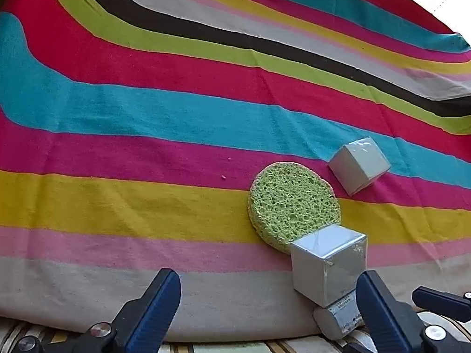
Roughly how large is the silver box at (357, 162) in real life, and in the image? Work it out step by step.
Real span ≈ 4.2 cm
Edges: (345, 145), (371, 183)
Span in pixels = √((371 - 345)² + (183 - 145)²) = 46 px
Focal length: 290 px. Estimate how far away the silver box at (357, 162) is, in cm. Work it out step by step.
Depth = focal length × real span / span in pixels = 290 × 4.2 / 46 = 26.5 cm
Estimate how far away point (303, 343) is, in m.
0.182
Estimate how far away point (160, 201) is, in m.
0.199
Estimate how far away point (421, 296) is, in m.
0.191
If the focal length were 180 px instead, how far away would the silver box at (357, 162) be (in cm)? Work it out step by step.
Depth = focal length × real span / span in pixels = 180 × 4.2 / 46 = 16.4 cm
